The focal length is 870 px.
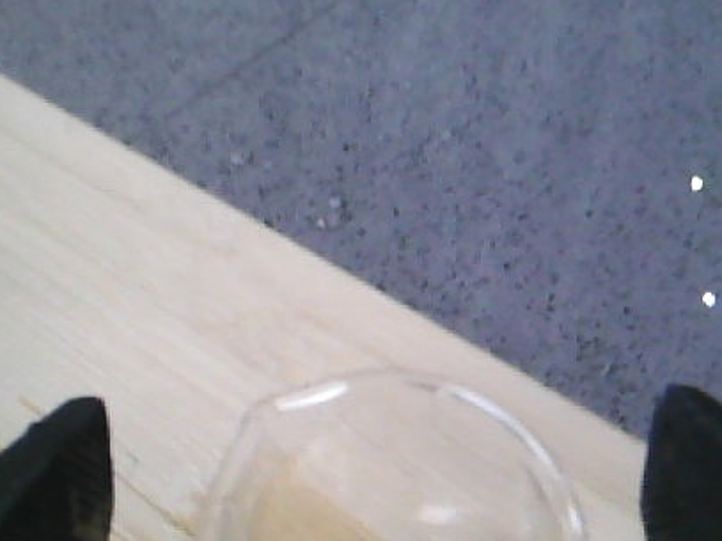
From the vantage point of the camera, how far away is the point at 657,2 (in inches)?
13.87

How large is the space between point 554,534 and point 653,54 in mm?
215

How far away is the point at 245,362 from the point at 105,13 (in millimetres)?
195

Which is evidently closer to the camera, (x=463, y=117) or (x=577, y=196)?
(x=577, y=196)

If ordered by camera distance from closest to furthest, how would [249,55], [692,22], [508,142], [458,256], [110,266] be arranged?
[110,266], [458,256], [508,142], [249,55], [692,22]

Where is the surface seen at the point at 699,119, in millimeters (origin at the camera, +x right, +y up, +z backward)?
(118, 53, -298)

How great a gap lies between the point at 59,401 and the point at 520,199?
146 millimetres

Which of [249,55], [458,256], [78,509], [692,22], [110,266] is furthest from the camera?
[692,22]

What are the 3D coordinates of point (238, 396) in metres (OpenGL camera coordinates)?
(-0.027, -0.028, -0.197)

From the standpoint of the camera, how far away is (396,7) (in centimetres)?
34.6

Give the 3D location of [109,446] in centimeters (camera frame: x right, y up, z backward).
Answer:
(-3.1, -2.1, -10.9)

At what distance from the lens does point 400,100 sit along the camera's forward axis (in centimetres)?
30.4

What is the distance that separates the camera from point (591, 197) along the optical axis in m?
0.270

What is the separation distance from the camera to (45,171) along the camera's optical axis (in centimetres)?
24.7

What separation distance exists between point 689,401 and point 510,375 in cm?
9.5

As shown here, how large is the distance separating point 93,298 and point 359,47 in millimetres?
157

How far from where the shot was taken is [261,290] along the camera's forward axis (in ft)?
0.717

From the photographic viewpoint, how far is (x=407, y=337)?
0.209 m

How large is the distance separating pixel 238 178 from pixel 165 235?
50 mm

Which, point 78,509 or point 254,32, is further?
point 254,32

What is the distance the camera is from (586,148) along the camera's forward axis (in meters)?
0.286

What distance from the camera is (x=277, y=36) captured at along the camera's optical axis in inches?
12.98

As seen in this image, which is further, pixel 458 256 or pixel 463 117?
pixel 463 117
